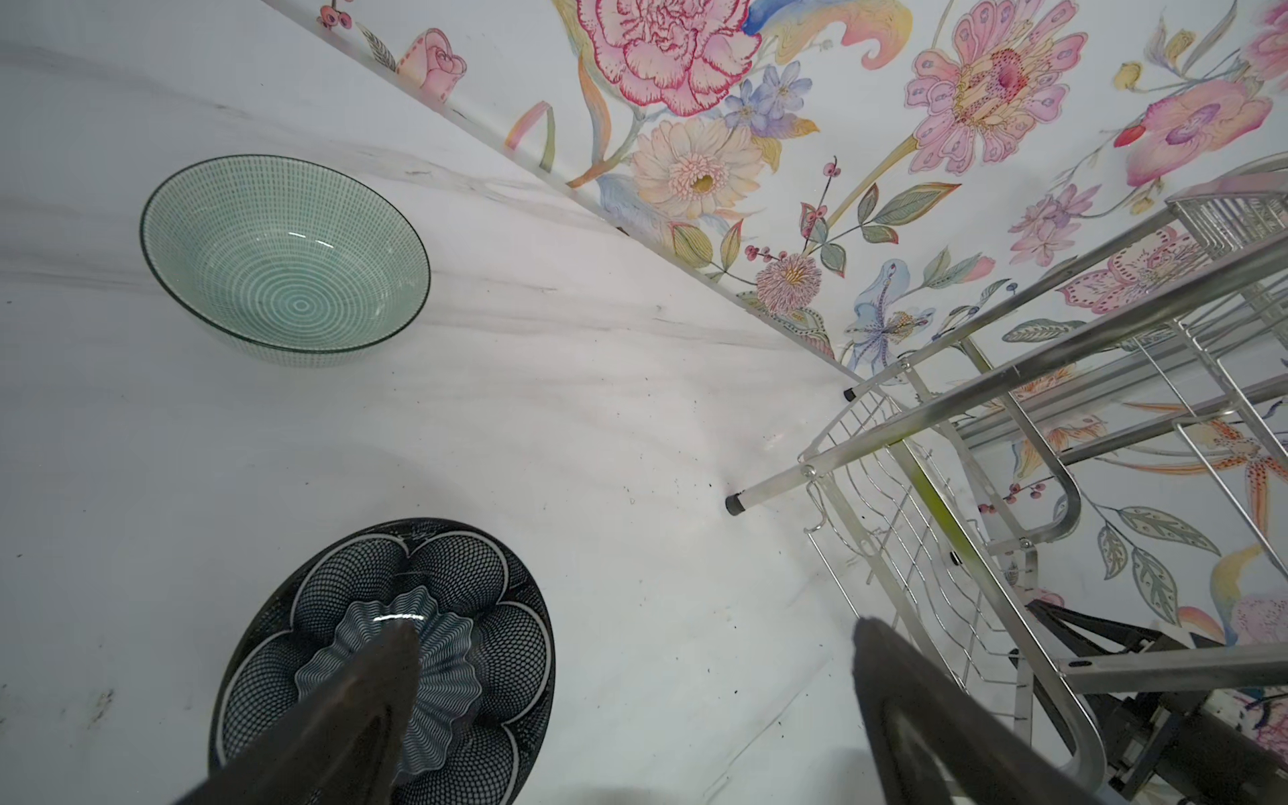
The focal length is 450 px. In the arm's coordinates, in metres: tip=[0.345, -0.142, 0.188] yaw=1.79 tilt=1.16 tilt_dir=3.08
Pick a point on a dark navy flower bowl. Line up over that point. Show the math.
Dark navy flower bowl: pixel (473, 592)
Where the gripper would land: (436, 699)
Offset right in the image ~ 0.004 m
Offset up in the image ~ 0.040 m
Image right, in the arm's axes = (cos(yaw), sin(yaw)) = (cos(1.79), sin(1.79)) = (-0.217, 0.976)
Image up, in the arm's axes = (-sin(yaw), cos(yaw)) = (-0.976, -0.217)
Move = offset right * image right + offset up * image up = 0.004 * (-0.217, 0.976) + 0.040 * (-0.976, -0.217) = (-0.040, -0.005) m
New position = tip + move = (0.345, -0.142) + (-0.040, -0.005) = (0.305, -0.147) m
Distance to move = sqrt((-0.040)**2 + (-0.005)**2) = 0.040 m
Lined up before moving (within 0.02 m)? 0.040 >= 0.02, so no
